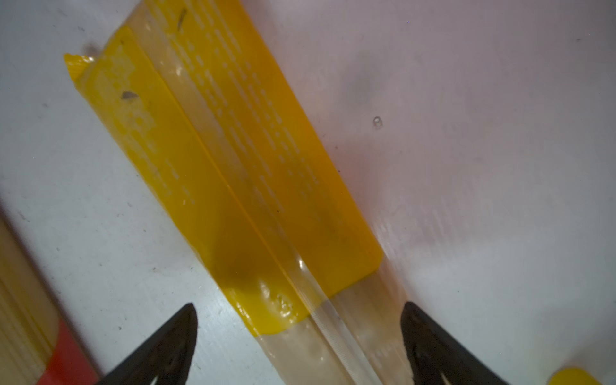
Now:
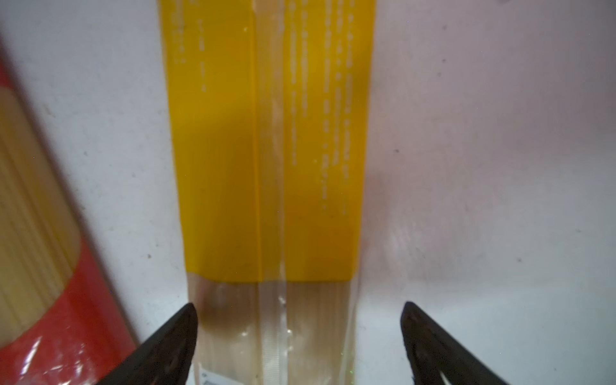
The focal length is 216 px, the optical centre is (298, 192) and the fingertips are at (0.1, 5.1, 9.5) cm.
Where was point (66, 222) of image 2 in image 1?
[44, 308]
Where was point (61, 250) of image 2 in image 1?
[38, 331]
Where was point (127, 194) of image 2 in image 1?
[96, 280]
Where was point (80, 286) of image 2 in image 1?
[59, 363]
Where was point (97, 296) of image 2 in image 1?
[75, 367]
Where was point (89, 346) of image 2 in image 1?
out of view
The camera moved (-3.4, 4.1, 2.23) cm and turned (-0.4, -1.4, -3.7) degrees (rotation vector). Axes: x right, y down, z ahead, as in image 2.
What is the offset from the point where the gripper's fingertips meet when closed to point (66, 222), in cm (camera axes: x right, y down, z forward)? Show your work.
In image 1: (44, 308)
Lens distortion: small, but non-square pixels can throw off triangulation
Estimated depth ≈ 11.5 cm
Right of the camera = (x − centre x) × depth / focal length = (66 − 298) × 11.5 / 216 = -12.4 cm
Down from the camera = (y − centre y) × depth / focal length = (222 − 192) × 11.5 / 216 = 1.6 cm
From the fingertips = (right, down, depth) − fingertips = (-12.4, 1.6, 11.5) − (0.1, 5.1, 9.5) = (-12.5, -3.5, 2.0) cm
If I closed now, would that point be between the fingertips? no
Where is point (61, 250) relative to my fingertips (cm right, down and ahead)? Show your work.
In image 1: (38, 331)
Lens distortion: small, but non-square pixels can throw off triangulation
Estimated depth ≈ 11.2 cm
Right of the camera ≈ -12.3 cm
Down from the camera ≈ 2.8 cm
From the fingertips = (right, down, depth) − fingertips = (-12.3, 2.8, 11.2) − (0.1, 5.1, 9.5) = (-12.4, -2.3, 1.7) cm
If I closed now, would that point be between the fingertips? no
